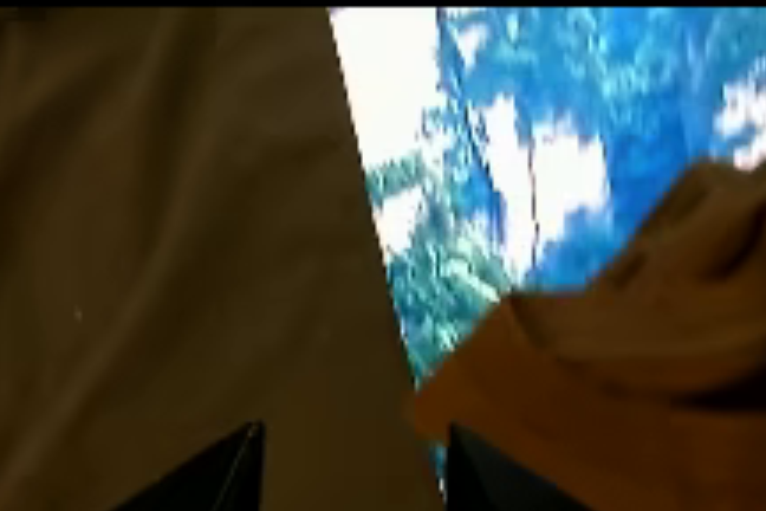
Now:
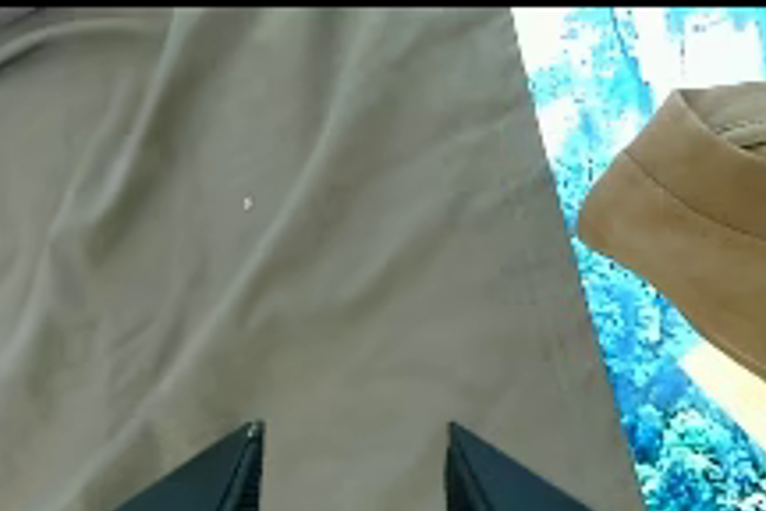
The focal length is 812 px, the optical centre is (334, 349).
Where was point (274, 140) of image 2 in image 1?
[108, 255]
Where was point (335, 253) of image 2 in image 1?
[172, 383]
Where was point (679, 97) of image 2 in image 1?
[508, 306]
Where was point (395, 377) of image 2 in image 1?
hidden
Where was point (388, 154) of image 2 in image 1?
[228, 282]
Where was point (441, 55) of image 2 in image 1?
[283, 179]
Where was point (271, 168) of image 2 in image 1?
[104, 285]
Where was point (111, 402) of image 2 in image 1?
out of view
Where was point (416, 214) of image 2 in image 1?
[257, 348]
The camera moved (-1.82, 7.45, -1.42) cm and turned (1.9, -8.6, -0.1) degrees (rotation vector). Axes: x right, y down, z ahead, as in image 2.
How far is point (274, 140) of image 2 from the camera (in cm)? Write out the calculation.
Same point in image 1: (108, 255)
Lens distortion: small
With the camera's turn undone = (108, 255) rotated by (-1.9, 8.6, 0.1) degrees = (236, 284)
Shift in y = 284 - 140 = 144 px
Pixels from centre = 284 - 349 = -65 px
Depth = (focal length * move down - pixels from centre * move ahead) / shift = (812 * 7.45 - (-65) * (-1.42)) / 144 = (6049.4 - 92.3) / 144 = 5957.1 / 144 = 41.4 cm
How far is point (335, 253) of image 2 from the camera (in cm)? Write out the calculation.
Same point in image 1: (172, 383)
Lens distortion: small
With the camera's turn undone = (172, 383) rotated by (-1.9, 8.6, 0.1) degrees = (296, 409)
Shift in y = 409 - 253 = 156 px
Pixels from centre = 409 - 349 = 60 px
Depth = (focal length * move down - pixels from centre * move ahead) / shift = (812 * 7.45 - 60 * (-1.42)) / 156 = (6049.4 - (-85.2)) / 156 = 6134.6 / 156 = 39.3 cm
